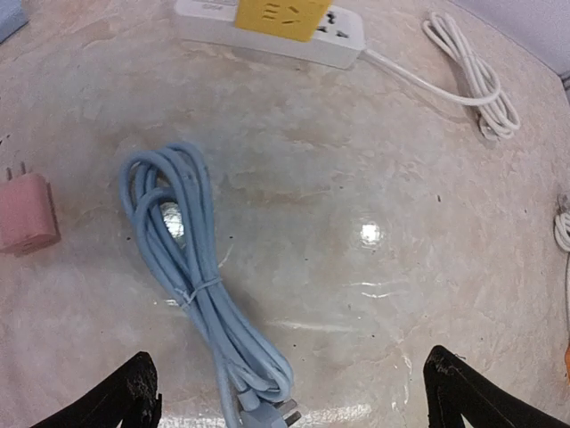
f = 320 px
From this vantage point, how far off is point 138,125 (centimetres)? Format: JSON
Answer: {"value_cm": 20.4}
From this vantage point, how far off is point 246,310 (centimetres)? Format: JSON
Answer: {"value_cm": 20.5}
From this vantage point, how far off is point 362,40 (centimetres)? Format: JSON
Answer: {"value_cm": 23.6}
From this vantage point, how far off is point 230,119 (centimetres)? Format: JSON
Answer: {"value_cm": 22.4}
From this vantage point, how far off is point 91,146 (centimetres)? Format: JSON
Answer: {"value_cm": 19.2}
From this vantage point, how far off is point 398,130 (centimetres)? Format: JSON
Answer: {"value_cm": 26.6}
